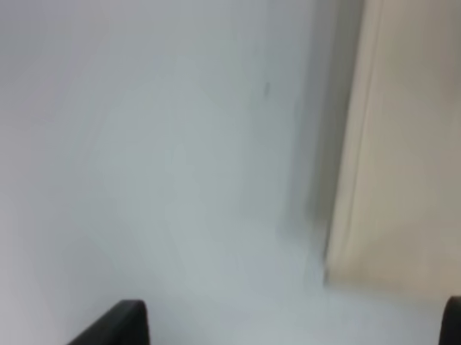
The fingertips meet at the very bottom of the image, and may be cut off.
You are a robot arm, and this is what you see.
the bag located at (439, 172) L/R of the jaws: right
jaw tips to the bag located at (439, 172) forward along the gripper's axis (metres): 0.20
